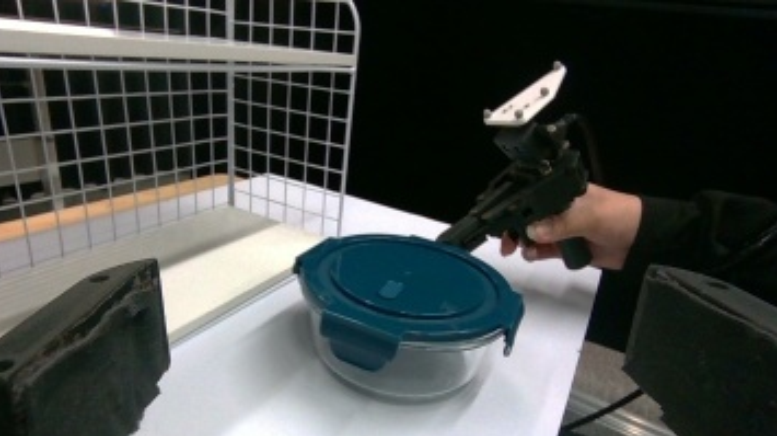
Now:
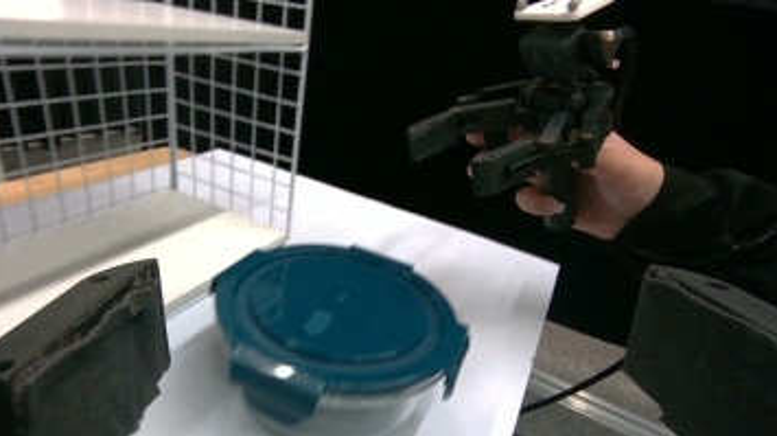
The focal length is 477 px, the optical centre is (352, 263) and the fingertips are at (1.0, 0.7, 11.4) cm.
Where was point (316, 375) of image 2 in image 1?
[395, 325]
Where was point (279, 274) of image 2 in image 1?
[353, 255]
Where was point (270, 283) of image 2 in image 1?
[346, 261]
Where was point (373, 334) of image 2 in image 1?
[438, 297]
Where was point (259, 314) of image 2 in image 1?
[340, 283]
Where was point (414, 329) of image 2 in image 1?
[474, 295]
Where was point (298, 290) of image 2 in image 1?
[371, 266]
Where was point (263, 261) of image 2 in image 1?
[338, 245]
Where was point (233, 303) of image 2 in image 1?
[317, 275]
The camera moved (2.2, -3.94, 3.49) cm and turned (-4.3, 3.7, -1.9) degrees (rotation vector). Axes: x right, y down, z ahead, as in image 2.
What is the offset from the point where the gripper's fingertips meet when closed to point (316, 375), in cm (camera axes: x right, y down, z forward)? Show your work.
In image 1: (395, 325)
Lens distortion: small
Corrected for the turn = (395, 325) rotated by (4.3, -3.7, 1.9) degrees = (362, 290)
Shift in y = 290 - 375 = -85 px
Pixels from centre = 290 - 263 = 27 px
Depth = (focal length * move down - pixels from centre * move ahead) / shift = (477 * (-3.94) - 27 * 3.49) / (-85) = (-1879.38 - 94.23) / (-85) = -1973.61 / (-85) = 23.2 cm
Right of the camera = (x - centre x) * depth / focal length = (316 - 352) * 23.2 / 477 = -1.8 cm
Down from the camera = (y - centre y) * depth / focal length = (375 - 263) * 23.2 / 477 = 5.4 cm
Offset = (right, down, depth) - fingertips = (-1.8, 5.4, 23.2) - (1.0, 0.7, 11.4) = (-2.8, 4.7, 11.8) cm
If I closed now, would that point be between the fingertips? no
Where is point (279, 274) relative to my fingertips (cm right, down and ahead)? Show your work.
In image 1: (353, 255)
Lens distortion: small
Corrected for the turn = (353, 255) rotated by (4.3, -3.7, 1.9) degrees = (323, 219)
Shift in y = 219 - 274 = -55 px
Pixels from centre = 219 - 263 = -44 px
Depth = (focal length * move down - pixels from centre * move ahead) / shift = (477 * (-3.94) - (-44) * 3.49) / (-55) = (-1879.38 - (-153.56)) / (-55) = -1725.82 / (-55) = 31.4 cm
Right of the camera = (x - centre x) * depth / focal length = (279 - 352) * 31.4 / 477 = -4.8 cm
Down from the camera = (y - centre y) * depth / focal length = (274 - 263) * 31.4 / 477 = 0.7 cm
Offset = (right, down, depth) - fingertips = (-4.8, 0.7, 31.4) - (1.0, 0.7, 11.4) = (-5.8, 0.0, 20.0) cm
If I closed now, would that point be between the fingertips? no
